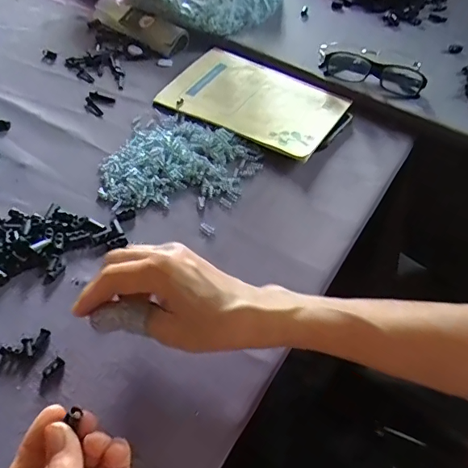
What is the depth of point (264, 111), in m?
0.560
